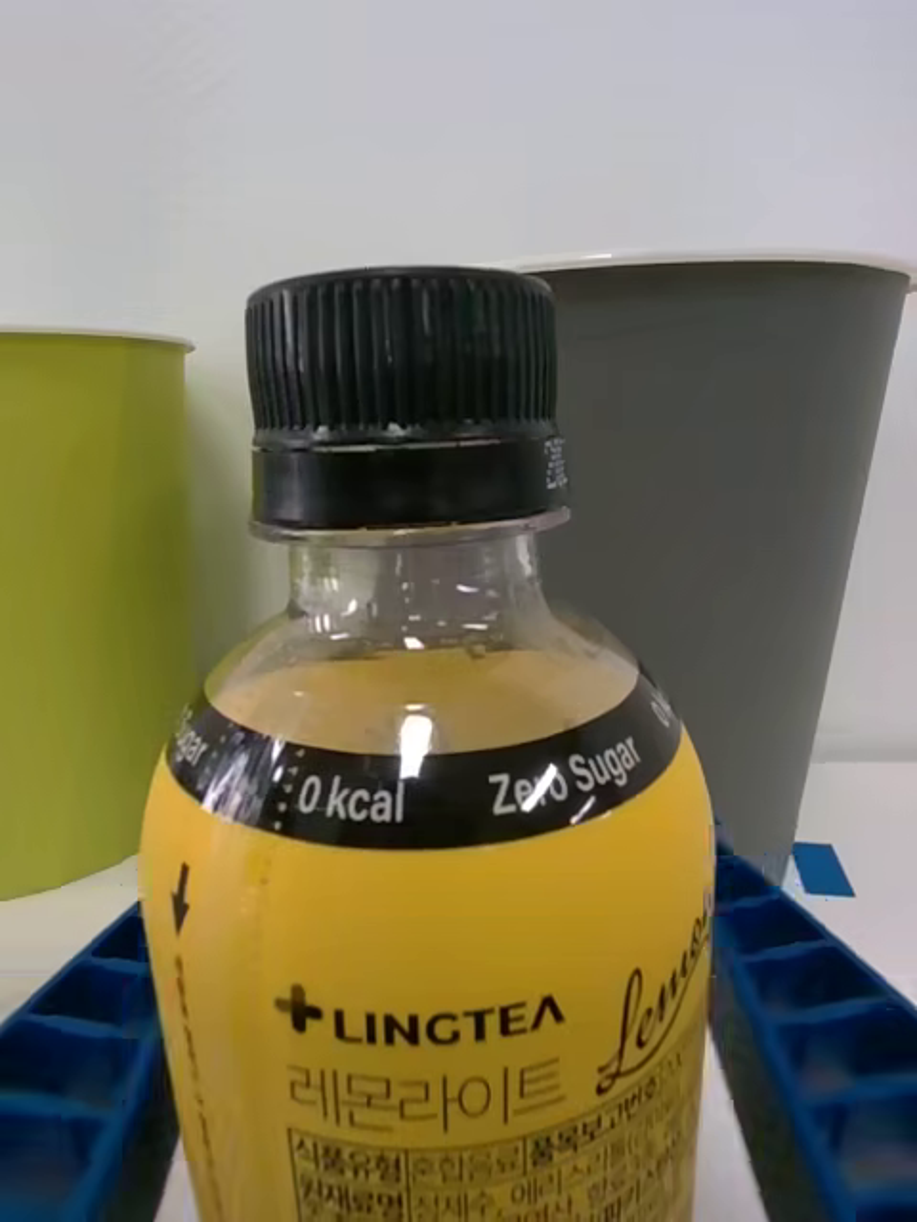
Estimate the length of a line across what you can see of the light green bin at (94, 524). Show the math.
Actual size ≈ 22.9 cm
Edges: (96, 335), (96, 869)
Size in pixels = 869 - 335 = 534 px
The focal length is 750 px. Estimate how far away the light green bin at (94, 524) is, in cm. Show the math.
Depth = focal length · actual size / size in pixels = 750 · 22.9 / 534 = 32.2 cm
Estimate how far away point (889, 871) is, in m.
0.314
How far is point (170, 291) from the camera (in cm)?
39.2
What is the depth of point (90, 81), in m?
0.364
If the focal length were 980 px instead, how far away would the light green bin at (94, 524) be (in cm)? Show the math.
Depth = focal length · actual size / size in pixels = 980 · 22.9 / 534 = 42.0 cm
